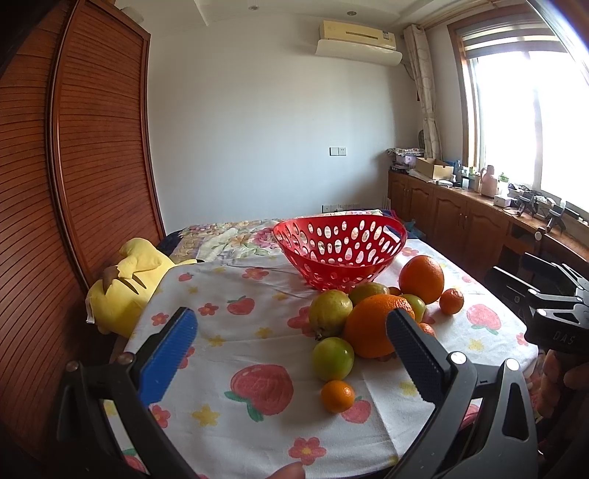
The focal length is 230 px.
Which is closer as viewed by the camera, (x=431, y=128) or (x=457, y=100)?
(x=457, y=100)

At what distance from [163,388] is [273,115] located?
221.6 cm

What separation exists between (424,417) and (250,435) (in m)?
0.191

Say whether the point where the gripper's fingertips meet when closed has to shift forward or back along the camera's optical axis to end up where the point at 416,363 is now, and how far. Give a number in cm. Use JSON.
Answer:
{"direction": "back", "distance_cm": 5.9}

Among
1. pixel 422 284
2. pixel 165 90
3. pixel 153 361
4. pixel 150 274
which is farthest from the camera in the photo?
pixel 165 90

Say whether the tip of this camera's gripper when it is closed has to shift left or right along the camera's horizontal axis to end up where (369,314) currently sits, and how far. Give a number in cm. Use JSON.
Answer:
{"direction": "right", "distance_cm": 8.9}

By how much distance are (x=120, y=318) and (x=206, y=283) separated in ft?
0.992

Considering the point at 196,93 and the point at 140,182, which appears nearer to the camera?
the point at 140,182

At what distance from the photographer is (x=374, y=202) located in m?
2.359

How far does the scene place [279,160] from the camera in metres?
2.073

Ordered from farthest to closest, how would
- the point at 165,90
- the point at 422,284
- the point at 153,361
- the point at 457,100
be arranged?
the point at 165,90 → the point at 457,100 → the point at 422,284 → the point at 153,361

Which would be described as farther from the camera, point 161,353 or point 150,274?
point 150,274

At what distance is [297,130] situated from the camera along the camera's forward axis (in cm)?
196.4

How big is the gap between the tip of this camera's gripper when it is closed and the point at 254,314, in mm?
245

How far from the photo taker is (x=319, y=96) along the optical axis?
1834 millimetres

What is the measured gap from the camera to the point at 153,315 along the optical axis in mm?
340

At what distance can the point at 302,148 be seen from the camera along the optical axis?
204.8 centimetres

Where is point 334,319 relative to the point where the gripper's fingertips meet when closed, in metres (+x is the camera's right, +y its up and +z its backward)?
(0.054, -0.062, -0.148)

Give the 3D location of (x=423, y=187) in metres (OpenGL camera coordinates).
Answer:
(1.125, 0.489, -1.680)

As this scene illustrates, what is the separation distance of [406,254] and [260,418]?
475 mm

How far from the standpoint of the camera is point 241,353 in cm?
27.9

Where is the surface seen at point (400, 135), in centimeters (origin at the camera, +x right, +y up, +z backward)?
(116.8, 118.0, -205.7)

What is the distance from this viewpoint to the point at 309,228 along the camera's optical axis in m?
0.499

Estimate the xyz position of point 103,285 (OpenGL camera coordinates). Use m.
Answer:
(-0.515, -0.110, -0.448)

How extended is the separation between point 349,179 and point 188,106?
5.889 ft

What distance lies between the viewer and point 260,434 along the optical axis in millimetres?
172

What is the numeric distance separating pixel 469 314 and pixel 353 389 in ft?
0.838
